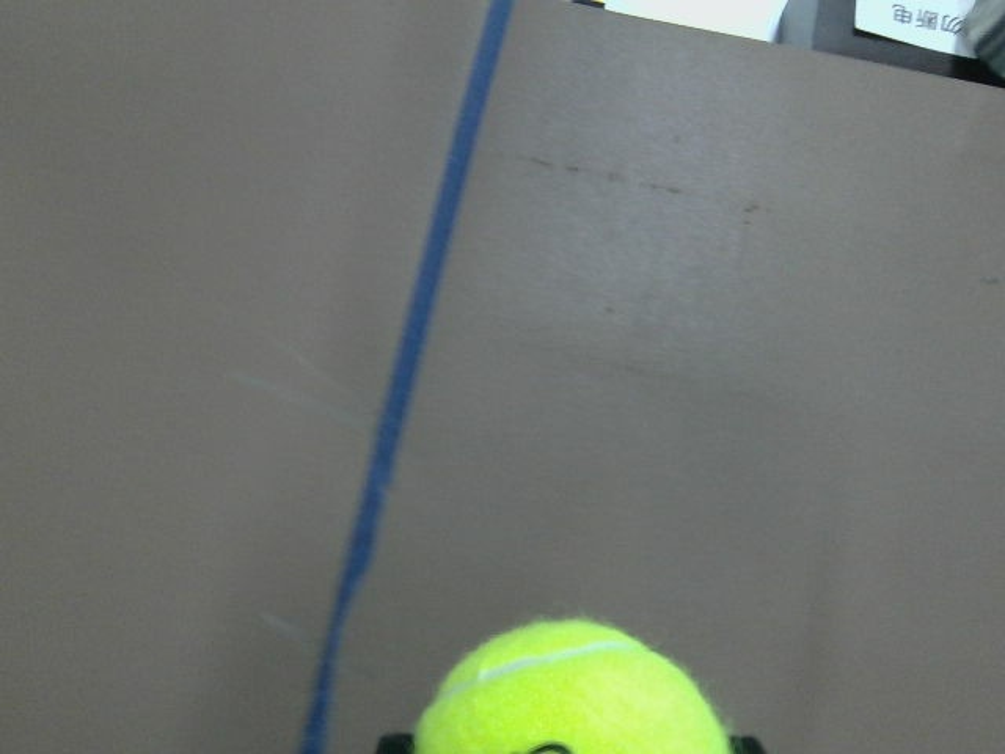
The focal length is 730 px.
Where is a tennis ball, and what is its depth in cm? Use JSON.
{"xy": [556, 687], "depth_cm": 15.1}
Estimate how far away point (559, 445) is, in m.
0.29
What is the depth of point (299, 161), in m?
0.31
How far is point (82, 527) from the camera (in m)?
0.28
